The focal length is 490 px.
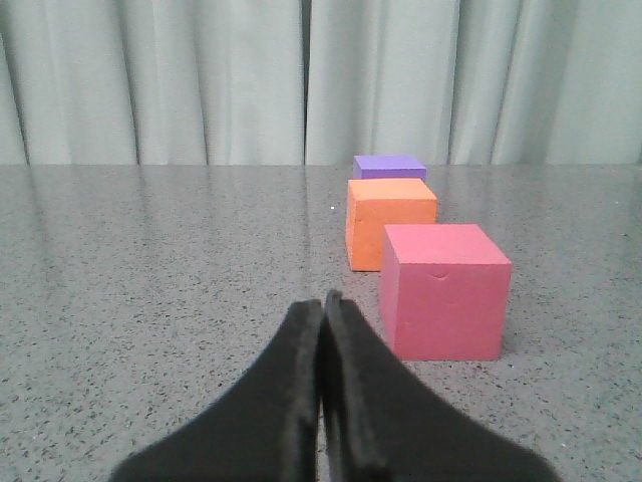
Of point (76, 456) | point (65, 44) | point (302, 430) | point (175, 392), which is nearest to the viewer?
point (302, 430)

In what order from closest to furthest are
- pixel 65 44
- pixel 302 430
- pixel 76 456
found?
pixel 302 430
pixel 76 456
pixel 65 44

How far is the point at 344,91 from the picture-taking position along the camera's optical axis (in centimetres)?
70.4

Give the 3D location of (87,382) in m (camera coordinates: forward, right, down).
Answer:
(0.262, -0.124, 0.086)

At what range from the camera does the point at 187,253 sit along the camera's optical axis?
0.422m

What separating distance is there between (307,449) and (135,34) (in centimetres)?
71.0

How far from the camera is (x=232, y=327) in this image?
0.311 metres

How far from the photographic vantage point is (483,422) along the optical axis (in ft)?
0.768

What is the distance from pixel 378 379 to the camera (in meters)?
0.081

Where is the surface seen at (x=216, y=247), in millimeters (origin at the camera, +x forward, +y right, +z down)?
(434, -93, 25)

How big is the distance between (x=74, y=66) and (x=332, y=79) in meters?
0.349

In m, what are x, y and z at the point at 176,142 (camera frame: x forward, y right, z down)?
(0.710, -0.210, -0.110)

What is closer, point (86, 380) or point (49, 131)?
point (86, 380)

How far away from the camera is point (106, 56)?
66.8 cm

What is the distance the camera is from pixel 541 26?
673 millimetres

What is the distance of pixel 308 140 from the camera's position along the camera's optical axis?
717 millimetres

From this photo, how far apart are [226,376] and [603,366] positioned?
0.680 ft

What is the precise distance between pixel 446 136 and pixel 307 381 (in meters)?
0.686

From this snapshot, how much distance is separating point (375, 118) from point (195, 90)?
10.23 inches

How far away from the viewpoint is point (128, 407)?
9.59 inches

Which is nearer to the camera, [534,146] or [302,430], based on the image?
[302,430]

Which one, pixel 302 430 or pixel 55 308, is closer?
pixel 302 430

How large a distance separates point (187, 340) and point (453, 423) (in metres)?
0.254
